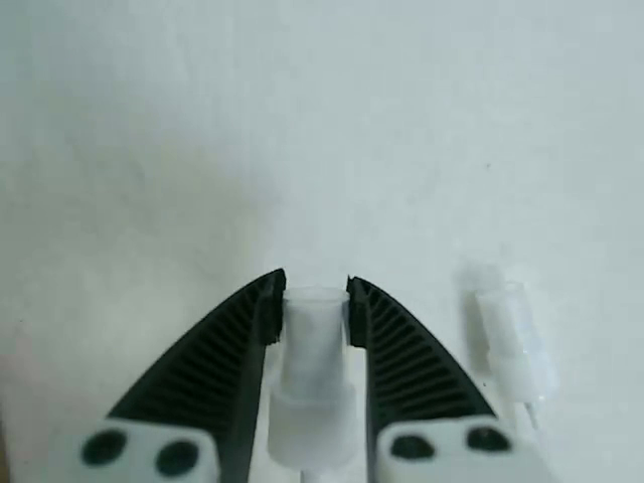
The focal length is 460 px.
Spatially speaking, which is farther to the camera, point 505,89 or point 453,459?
point 505,89

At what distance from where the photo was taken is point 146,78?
17.6 centimetres

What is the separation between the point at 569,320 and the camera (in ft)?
0.639

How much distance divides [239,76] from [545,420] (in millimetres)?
191

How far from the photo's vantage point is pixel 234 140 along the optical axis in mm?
179

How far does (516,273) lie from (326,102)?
0.106m

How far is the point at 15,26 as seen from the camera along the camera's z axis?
0.172 meters

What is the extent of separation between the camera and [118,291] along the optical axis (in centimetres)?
18.0

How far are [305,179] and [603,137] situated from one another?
12.4 cm

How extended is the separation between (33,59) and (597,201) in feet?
0.758

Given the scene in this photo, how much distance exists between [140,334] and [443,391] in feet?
0.431

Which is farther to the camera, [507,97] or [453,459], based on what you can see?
[507,97]

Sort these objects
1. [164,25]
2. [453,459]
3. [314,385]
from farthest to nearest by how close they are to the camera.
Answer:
[164,25]
[314,385]
[453,459]

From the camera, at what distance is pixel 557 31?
184 millimetres

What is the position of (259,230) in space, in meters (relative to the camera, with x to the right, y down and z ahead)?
(-0.023, -0.002, 0.182)

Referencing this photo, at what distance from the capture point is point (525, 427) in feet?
0.645

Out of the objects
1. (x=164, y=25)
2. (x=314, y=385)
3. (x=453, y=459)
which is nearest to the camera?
(x=453, y=459)

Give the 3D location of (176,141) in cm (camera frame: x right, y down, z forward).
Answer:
(-5.4, -3.7, 17.7)

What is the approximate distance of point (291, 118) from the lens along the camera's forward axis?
17.9 cm

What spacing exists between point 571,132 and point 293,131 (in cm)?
11.4

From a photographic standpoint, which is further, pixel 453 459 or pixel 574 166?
pixel 574 166

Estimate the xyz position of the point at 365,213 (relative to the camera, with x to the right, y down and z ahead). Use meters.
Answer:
(0.020, -0.009, 0.185)

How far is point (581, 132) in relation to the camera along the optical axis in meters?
0.188
